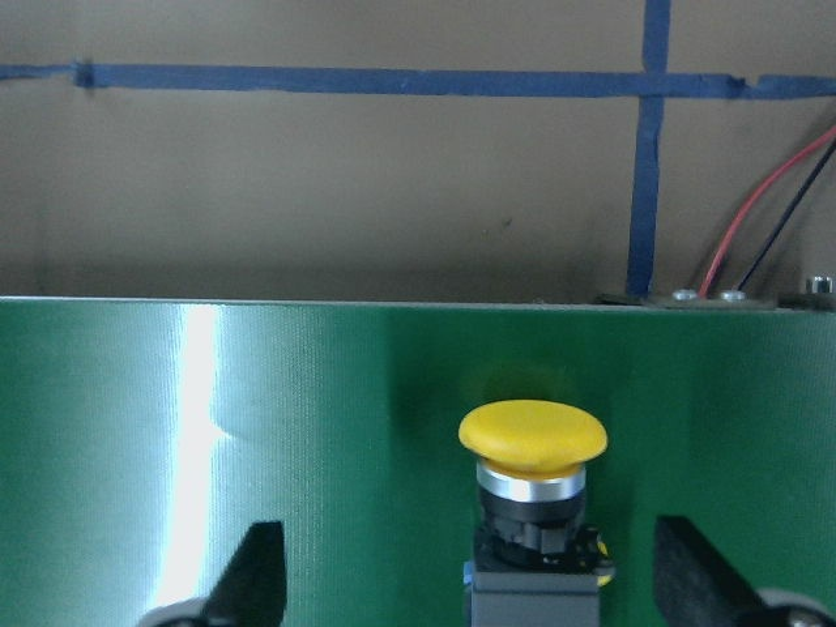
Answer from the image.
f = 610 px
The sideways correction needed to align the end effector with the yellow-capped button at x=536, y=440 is 0.019 metres to the right.
